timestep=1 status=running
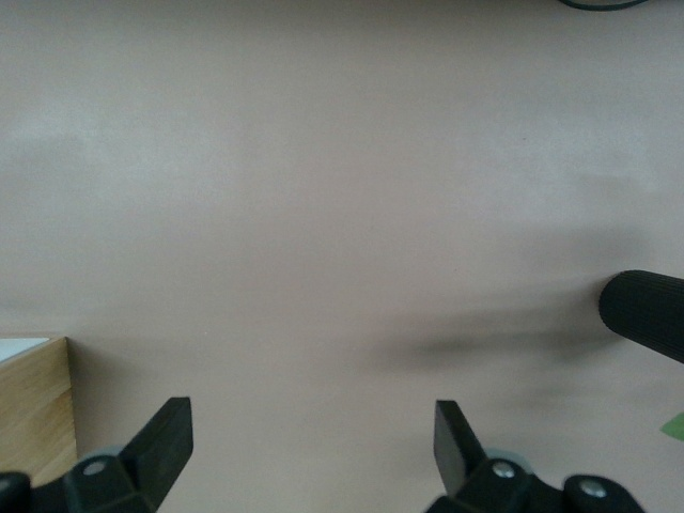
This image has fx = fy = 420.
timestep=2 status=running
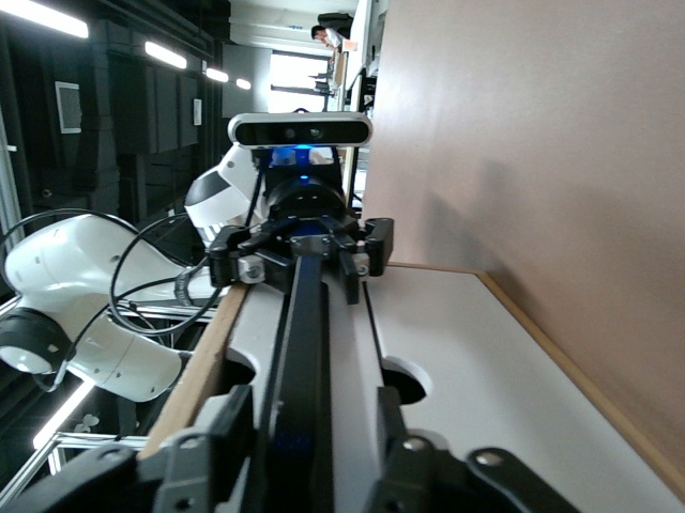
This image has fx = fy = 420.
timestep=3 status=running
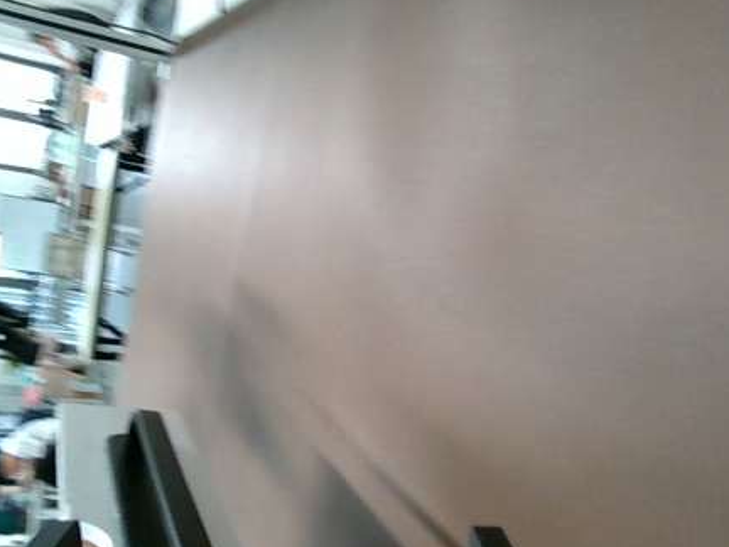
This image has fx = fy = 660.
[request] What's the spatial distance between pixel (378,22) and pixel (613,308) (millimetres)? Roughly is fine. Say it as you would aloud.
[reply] three hundred eleven millimetres
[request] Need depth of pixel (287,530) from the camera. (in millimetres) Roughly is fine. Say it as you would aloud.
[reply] five hundred fourteen millimetres
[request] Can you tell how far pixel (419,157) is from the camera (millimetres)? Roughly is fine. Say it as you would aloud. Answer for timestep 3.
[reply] four hundred thirteen millimetres
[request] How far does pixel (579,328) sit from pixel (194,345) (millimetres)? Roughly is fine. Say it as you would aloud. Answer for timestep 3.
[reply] six hundred fifty-seven millimetres
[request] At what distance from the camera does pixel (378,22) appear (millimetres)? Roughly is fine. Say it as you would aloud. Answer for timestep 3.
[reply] four hundred eighty-eight millimetres
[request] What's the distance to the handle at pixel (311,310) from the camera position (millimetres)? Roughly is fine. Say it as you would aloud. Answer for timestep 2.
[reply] one hundred eighty-six millimetres
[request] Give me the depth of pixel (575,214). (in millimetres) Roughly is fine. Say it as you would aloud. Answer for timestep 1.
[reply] five hundred sixty-eight millimetres
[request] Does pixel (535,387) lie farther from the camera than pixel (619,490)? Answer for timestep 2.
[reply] yes
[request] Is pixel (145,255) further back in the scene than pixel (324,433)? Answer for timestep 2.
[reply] yes
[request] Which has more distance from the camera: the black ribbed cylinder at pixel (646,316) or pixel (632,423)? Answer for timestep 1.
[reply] pixel (632,423)
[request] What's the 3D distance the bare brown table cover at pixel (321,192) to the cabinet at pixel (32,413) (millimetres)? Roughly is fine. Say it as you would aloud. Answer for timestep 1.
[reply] four hundred fifty-four millimetres
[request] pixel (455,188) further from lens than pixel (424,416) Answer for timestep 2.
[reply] yes
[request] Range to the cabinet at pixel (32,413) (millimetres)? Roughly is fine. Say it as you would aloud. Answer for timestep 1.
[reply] five hundred seven millimetres
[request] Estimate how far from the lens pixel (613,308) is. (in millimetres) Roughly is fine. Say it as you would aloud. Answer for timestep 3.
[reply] two hundred sixty-five millimetres
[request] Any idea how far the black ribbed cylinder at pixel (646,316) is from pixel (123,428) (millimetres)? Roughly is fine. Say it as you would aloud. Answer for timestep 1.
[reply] seven hundred nine millimetres
